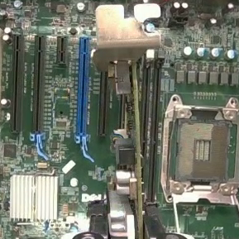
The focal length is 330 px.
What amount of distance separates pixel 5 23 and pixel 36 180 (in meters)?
0.149

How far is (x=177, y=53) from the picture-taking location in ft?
1.012

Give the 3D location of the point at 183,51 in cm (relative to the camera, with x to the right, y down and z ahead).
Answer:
(5.9, -6.3, 30.6)

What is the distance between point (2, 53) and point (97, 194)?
0.159 meters

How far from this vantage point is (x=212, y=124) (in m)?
0.313

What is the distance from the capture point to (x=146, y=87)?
0.306 metres

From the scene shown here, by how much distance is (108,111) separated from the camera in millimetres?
304

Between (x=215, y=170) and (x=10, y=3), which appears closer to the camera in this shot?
(x=10, y=3)

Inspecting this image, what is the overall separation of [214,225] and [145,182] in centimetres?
8.1

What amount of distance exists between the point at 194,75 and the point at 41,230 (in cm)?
20.5

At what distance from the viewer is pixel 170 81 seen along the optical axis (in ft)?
1.015

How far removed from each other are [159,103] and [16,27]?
0.151 meters

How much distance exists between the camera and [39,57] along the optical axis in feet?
0.975

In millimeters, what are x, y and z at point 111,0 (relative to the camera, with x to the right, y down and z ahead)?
(-8, -112, 303)

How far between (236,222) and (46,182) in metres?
0.188

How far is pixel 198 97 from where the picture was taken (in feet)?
1.025

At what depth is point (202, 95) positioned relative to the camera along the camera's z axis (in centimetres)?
31.2

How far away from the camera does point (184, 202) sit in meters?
0.316

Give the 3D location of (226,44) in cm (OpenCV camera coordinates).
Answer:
(10.1, -7.1, 31.2)
